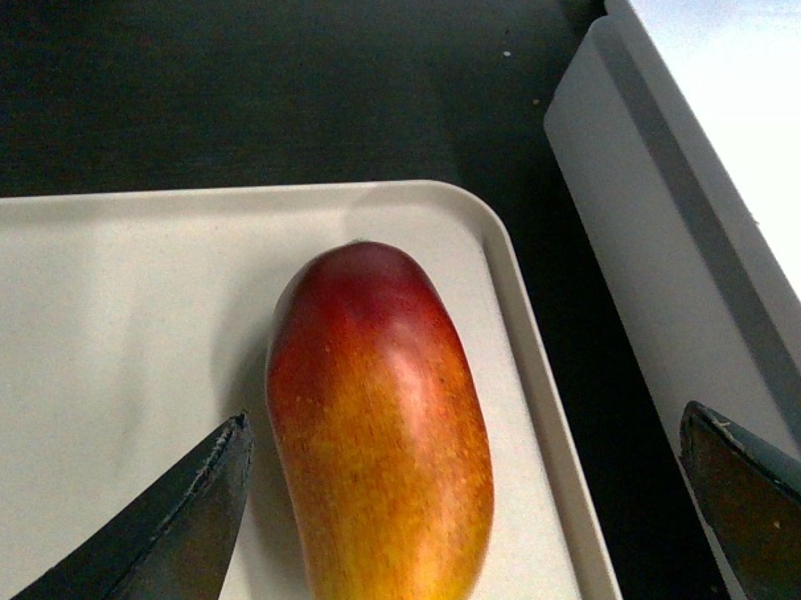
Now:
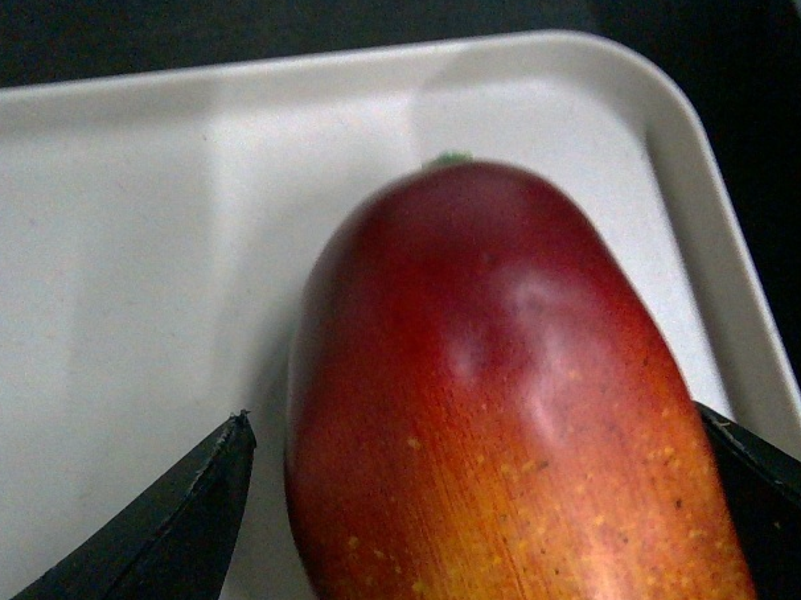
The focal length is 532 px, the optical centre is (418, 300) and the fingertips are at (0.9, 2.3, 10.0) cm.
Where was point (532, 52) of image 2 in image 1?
[415, 190]
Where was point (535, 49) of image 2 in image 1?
[417, 189]
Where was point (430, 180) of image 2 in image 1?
[346, 249]
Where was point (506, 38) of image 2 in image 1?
[400, 183]
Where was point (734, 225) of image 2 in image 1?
[523, 287]
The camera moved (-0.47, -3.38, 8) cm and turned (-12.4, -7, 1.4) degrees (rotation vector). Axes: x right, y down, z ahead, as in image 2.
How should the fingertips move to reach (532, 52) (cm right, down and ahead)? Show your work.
Match in image 1: (415, 190)
Lens distortion: small
Without the rotation = (415, 190) rotated by (12.4, 7, -1.4) degrees = (478, 60)
Parallax in x = 478 − 532 = -54 px
Pixels from centre = 478 − 418 = 60 px
Depth = (focal length × move right − pixels from centre × move ahead) ÷ parallax = (532 × (-0.47) − 60 × 8) ÷ (-54) = (-250.04 − 480) ÷ (-54) = -730.04 ÷ (-54) = 13.5 cm
Right of the camera = (x − centre x) × depth ÷ focal length = (532 − 418) × 13.5 ÷ 532 = 2.9 cm
Down from the camera = (y − centre y) × depth ÷ focal length = (52 − 300) × 13.5 ÷ 532 = -6.3 cm
Offset = (right, down, depth) − fingertips = (2.9, -6.3, 13.5) − (0.9, 2.3, 10.0) = (2.0, -8.6, 3.5) cm
Would closing now pinch that exact spot? no
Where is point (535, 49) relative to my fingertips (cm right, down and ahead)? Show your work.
Match in image 1: (417, 189)
Lens distortion: small
Without the rotation = (417, 189) rotated by (12.4, 7, -1.4) degrees = (480, 59)
Parallax in x = 480 − 535 = -55 px
Pixels from centre = 480 − 418 = 62 px
Depth = (focal length × move right − pixels from centre × move ahead) ÷ parallax = (532 × (-0.47) − 62 × 8) ÷ (-55) = (-250.04 − 496) ÷ (-55) = -746.04 ÷ (-55) = 13.6 cm
Right of the camera = (x − centre x) × depth ÷ focal length = (535 − 418) × 13.6 ÷ 532 = 3.0 cm
Down from the camera = (y − centre y) × depth ÷ focal length = (49 − 300) × 13.6 ÷ 532 = -6.4 cm
Offset = (right, down, depth) − fingertips = (3.0, -6.4, 13.6) − (0.9, 2.3, 10.0) = (2.1, -8.7, 3.6) cm
Would closing now pinch that exact spot? no
